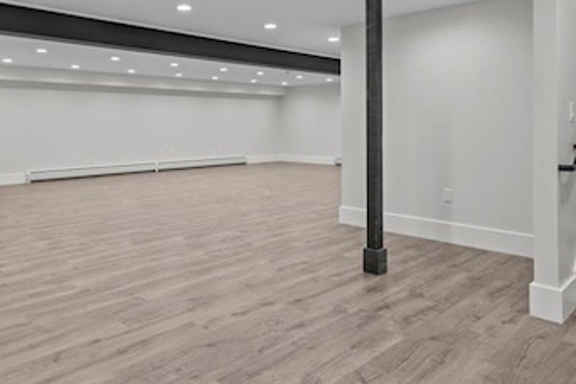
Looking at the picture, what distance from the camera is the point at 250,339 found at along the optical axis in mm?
2942

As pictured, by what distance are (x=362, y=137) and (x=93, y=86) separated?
24.6ft

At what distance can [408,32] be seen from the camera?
539 centimetres

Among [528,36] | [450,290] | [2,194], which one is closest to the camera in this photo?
[450,290]

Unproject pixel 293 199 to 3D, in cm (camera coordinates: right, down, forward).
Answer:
(6, 8, 799)

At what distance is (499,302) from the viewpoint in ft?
12.2

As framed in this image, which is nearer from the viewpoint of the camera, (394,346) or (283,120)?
(394,346)

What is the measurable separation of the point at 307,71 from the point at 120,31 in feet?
14.0

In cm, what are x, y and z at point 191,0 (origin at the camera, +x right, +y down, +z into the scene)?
(-101, -200, 456)

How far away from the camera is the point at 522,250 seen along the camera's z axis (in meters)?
4.94

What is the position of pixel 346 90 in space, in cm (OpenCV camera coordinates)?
(71, -132, 590)

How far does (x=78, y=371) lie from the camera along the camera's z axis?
2.50 metres

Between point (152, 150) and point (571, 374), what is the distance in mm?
10849

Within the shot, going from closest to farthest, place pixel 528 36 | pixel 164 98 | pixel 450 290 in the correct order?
pixel 450 290, pixel 528 36, pixel 164 98

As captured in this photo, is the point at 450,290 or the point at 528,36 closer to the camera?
the point at 450,290

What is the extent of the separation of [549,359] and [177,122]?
36.2 feet

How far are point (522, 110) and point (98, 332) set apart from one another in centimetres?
425

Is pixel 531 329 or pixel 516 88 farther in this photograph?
pixel 516 88

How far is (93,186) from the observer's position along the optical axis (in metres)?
9.49

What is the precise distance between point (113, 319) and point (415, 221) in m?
3.63

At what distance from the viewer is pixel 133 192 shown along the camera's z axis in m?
8.59

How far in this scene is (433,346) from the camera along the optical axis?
2.97 meters

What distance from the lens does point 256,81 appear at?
1276cm
